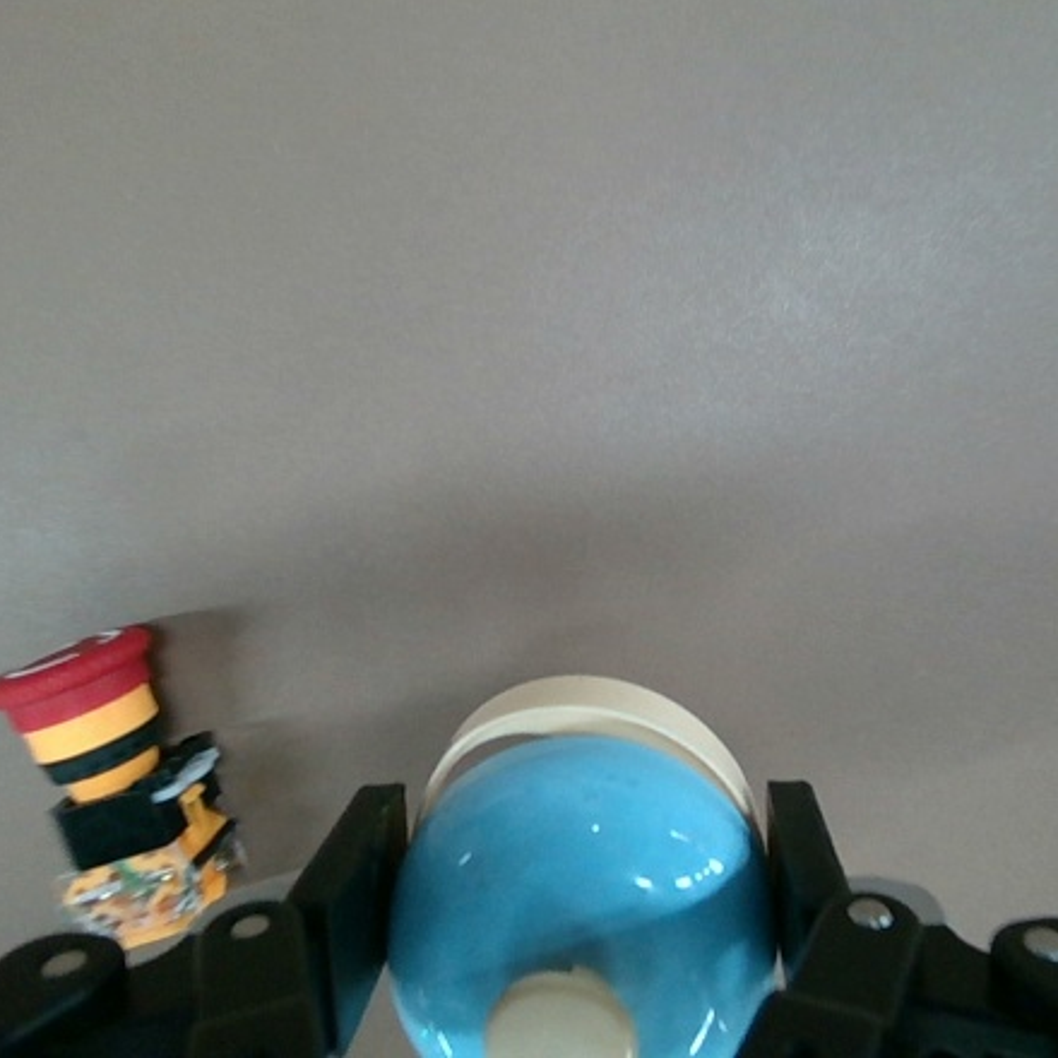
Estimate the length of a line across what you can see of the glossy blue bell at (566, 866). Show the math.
Real span ≈ 5.3 cm
Opposite edges: (402, 866), (765, 866)
Span in pixels = 765 - 402 = 363 px
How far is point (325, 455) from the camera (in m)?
0.254
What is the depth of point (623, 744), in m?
0.138
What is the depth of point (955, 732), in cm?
25.9
